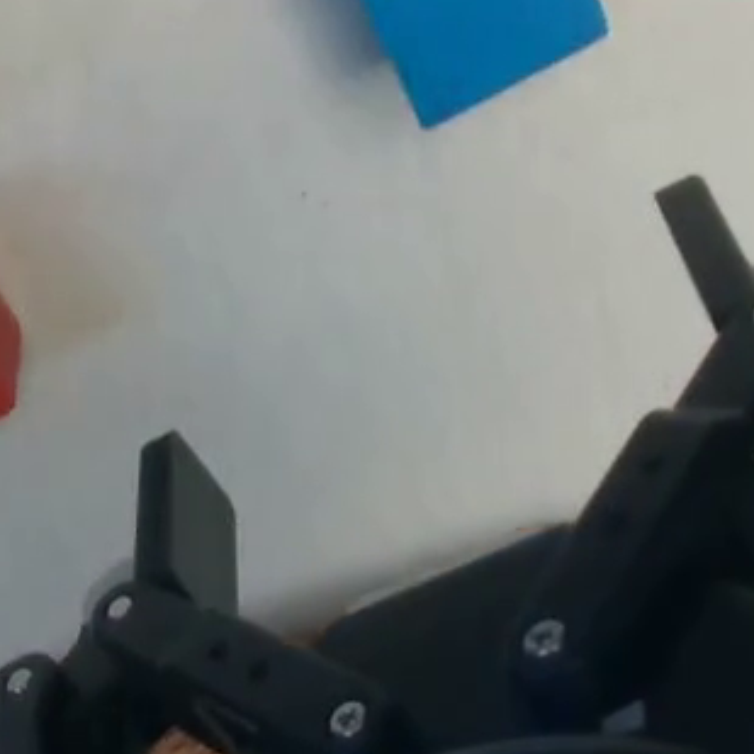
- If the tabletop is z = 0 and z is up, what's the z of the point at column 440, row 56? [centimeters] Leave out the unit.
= 5.1
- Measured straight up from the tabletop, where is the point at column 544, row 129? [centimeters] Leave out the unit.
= 0.0
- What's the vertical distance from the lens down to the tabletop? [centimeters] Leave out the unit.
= 39.4
